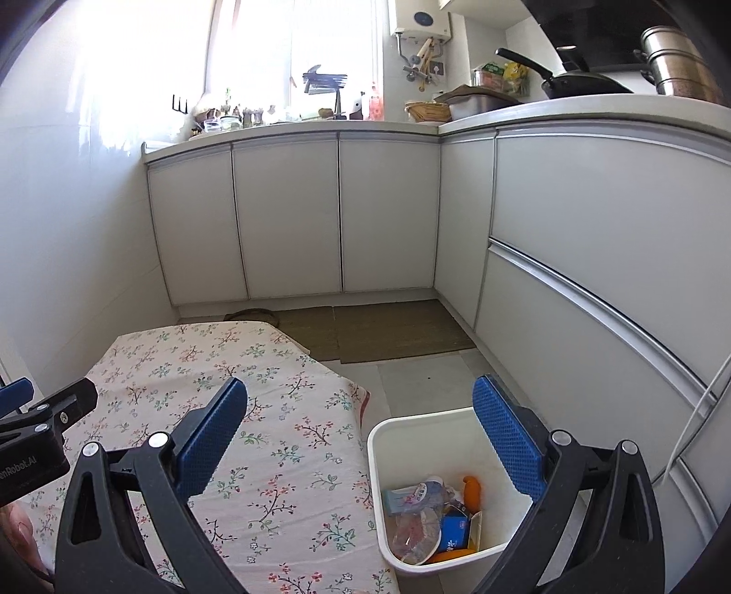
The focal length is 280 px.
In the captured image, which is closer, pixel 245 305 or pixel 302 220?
pixel 302 220

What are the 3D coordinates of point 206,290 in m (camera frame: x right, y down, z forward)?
(-0.660, -0.052, 1.090)

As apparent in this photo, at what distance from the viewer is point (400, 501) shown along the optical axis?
38.3cm

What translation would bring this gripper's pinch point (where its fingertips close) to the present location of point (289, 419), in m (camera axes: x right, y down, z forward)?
(-0.103, 0.133, 0.244)

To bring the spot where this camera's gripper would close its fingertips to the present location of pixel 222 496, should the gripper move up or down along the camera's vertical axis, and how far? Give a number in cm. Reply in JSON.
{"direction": "down", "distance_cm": 19.8}

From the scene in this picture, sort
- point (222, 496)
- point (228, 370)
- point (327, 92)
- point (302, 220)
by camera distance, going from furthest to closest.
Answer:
point (327, 92) > point (302, 220) > point (228, 370) > point (222, 496)

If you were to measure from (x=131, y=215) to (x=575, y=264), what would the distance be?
135.1cm

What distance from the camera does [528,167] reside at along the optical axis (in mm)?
522

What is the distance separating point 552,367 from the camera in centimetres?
51.0

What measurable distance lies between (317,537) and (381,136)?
1.124m

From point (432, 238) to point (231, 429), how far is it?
1144 mm

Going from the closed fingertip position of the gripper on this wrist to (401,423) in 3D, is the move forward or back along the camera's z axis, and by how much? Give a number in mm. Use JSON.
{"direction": "forward", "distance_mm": 241}

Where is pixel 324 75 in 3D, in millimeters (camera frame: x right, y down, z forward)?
(-172, -1109, 1037)

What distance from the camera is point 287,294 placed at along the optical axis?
3.796 feet

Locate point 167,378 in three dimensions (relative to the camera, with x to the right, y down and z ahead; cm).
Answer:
(-35.8, 14.1, 42.2)

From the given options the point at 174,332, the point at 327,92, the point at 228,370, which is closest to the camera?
the point at 228,370

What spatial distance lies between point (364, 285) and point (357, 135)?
612 mm

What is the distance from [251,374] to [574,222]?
676 mm

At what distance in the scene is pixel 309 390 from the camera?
17.07 inches

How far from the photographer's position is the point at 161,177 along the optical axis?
843mm

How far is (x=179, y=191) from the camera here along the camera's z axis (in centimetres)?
88.6

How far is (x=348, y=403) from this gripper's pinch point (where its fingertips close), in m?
0.313

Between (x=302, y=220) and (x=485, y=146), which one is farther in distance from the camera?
(x=302, y=220)

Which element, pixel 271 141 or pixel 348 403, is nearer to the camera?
pixel 348 403

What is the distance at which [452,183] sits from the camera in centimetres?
92.2

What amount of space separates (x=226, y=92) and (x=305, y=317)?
57.05 inches

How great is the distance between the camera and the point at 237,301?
3.790ft
